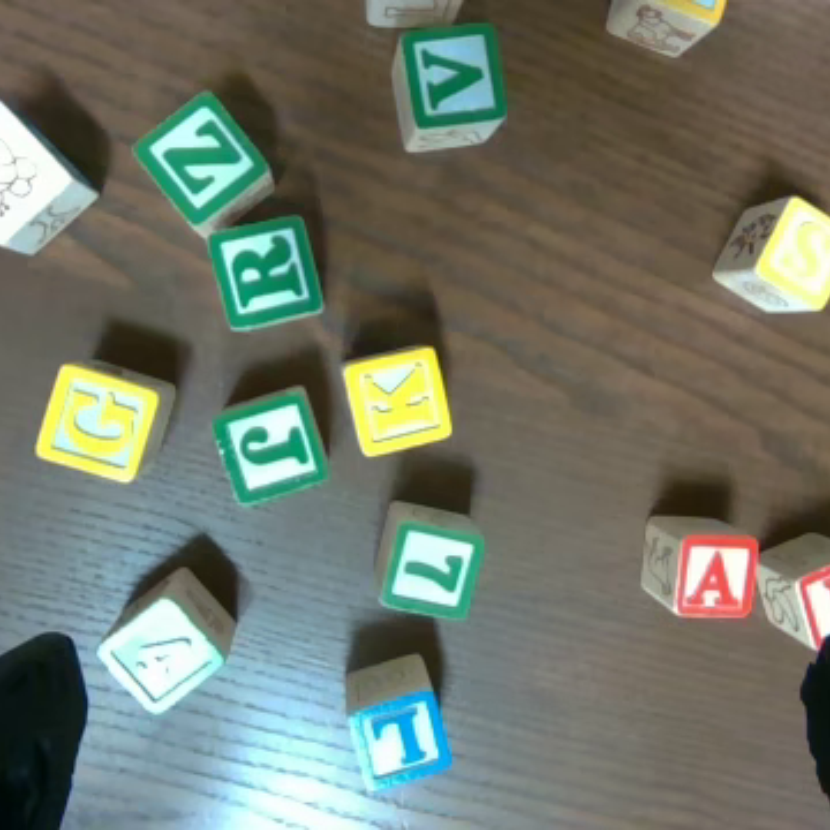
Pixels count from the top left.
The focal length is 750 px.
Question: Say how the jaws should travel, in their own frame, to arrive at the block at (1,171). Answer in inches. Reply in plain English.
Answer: Roughly 4.9 inches to the left, 1.6 inches up and 6.0 inches forward.

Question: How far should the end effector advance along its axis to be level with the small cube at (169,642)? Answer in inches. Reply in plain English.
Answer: Something like 4.3 inches.

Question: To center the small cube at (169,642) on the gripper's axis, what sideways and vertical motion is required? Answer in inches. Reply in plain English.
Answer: The in-plane displacement from the gripper axis to the small cube at (169,642) amounts to 3.3 inches to the left and 3.8 inches down.

